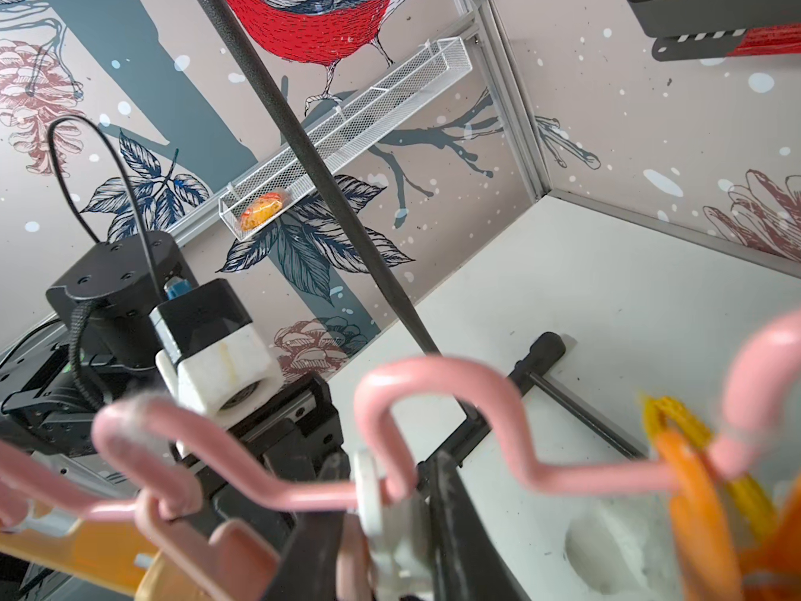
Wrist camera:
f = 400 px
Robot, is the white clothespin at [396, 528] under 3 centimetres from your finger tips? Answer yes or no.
yes
